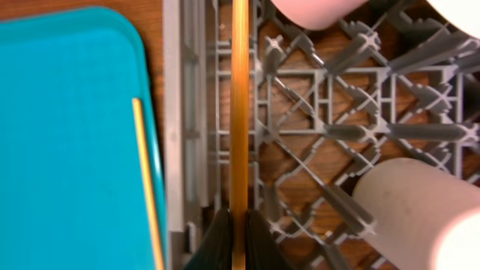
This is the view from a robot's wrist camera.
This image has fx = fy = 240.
- the teal tray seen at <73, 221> forward separation from the fingertips along the gripper's pointing direction: 11.5 cm
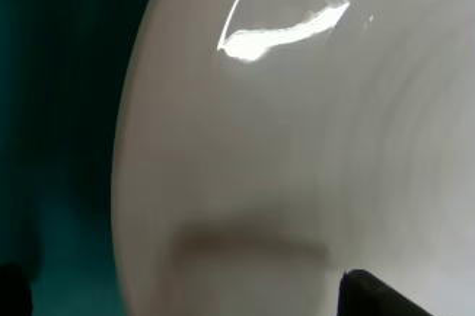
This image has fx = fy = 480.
- the white plate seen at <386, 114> forward separation from the fingertips along the gripper's pointing direction: 1.8 cm
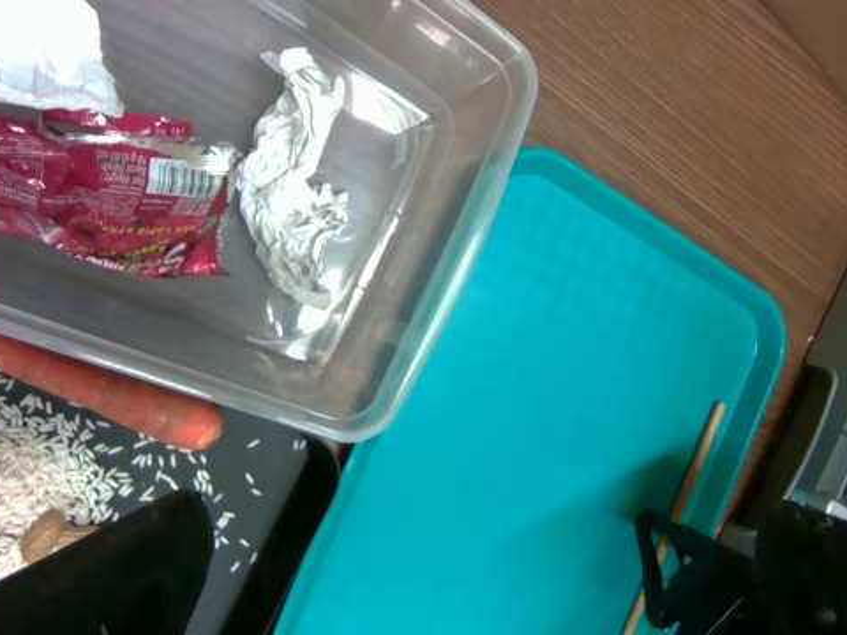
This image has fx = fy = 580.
- the white tissue seen at <11, 50> forward separation from the fingertips along the gripper's pointing direction: 18.8 cm
